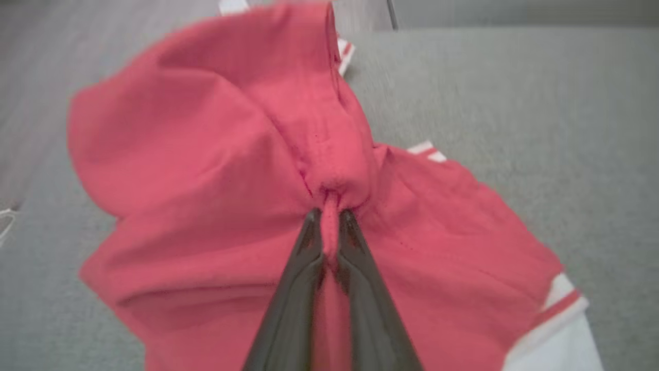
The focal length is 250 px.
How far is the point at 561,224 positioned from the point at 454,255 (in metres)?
0.058

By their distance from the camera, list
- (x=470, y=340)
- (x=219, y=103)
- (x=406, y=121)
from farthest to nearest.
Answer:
(x=406, y=121) > (x=219, y=103) > (x=470, y=340)

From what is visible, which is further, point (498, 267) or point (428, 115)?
point (428, 115)

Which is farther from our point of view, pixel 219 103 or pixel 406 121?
pixel 406 121

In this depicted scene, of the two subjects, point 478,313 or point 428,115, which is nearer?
point 478,313

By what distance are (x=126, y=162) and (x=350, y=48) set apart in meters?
0.152

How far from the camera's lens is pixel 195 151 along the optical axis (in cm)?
11.4

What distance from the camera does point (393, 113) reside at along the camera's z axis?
0.150 meters

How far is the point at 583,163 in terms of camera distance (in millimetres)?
126

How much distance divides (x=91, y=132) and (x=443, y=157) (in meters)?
0.174

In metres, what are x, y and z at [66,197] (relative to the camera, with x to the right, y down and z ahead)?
(-0.168, 0.000, 0.153)

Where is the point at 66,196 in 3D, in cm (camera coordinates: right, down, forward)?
(-16.9, 0.0, 15.4)

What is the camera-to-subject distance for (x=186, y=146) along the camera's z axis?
116 mm

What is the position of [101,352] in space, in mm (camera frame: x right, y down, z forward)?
(-108, 73, 112)

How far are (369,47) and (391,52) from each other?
0.054 feet

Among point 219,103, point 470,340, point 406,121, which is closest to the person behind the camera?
point 470,340

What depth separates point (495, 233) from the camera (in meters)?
0.110

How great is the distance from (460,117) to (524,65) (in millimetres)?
70

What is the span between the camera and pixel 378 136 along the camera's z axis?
143 millimetres

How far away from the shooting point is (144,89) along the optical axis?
113 millimetres

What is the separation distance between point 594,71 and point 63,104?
1.297 ft

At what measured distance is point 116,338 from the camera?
0.114 m

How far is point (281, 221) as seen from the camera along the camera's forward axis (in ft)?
0.353
